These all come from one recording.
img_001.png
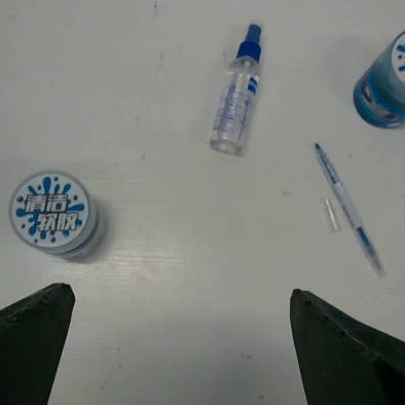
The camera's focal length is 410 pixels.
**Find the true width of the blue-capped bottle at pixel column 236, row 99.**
2.9 cm

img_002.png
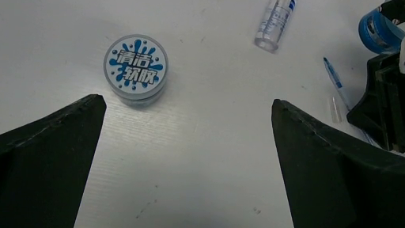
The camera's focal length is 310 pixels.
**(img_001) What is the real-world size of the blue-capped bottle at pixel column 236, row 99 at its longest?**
13.2 cm

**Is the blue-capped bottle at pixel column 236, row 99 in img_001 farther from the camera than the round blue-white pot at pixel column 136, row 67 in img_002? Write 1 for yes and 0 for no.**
1

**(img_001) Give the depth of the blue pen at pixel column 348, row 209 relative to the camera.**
39.2 cm

